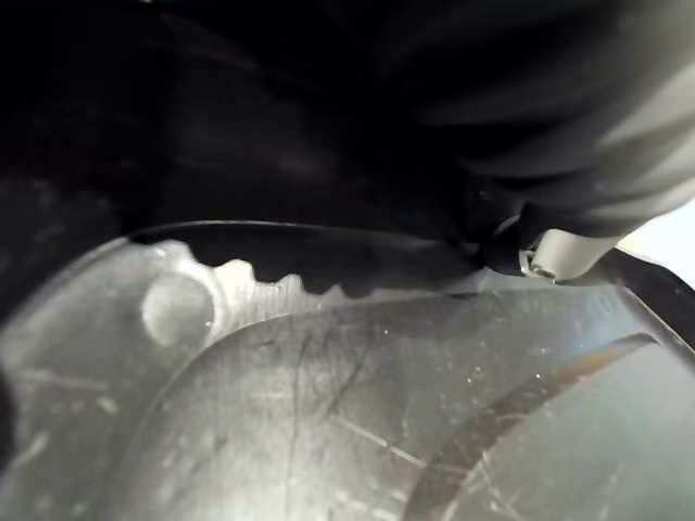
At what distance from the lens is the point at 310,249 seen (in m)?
0.099

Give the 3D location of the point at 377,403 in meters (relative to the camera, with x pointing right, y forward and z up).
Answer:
(0.006, 0.099, -0.036)

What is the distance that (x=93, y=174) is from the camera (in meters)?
0.097

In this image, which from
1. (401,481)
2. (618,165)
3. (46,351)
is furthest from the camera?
(401,481)

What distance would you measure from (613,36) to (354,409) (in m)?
0.108

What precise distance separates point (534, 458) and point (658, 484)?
0.314 ft

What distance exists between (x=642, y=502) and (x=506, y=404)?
0.090 meters

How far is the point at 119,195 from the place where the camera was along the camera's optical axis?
3.59 inches

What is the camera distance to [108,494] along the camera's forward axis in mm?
85

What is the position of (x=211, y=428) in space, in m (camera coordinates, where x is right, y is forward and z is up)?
(-0.043, 0.101, -0.044)

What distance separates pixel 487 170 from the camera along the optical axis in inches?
2.98

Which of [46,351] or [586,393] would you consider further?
[586,393]

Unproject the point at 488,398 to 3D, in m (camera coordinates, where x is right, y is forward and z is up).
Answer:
(0.041, 0.106, -0.037)

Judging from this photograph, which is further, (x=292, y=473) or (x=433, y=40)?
(x=292, y=473)

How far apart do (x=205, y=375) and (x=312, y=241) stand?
47 mm

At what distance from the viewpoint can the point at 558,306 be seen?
0.133 metres

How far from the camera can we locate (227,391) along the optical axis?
10.3 cm

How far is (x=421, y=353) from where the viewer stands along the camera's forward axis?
10.2 cm

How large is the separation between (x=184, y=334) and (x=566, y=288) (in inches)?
5.50

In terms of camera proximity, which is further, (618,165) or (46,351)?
(46,351)

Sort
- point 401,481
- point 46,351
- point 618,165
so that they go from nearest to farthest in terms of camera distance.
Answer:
1. point 618,165
2. point 46,351
3. point 401,481

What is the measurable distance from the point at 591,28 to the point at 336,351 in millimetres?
86

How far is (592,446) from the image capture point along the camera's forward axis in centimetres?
11.4
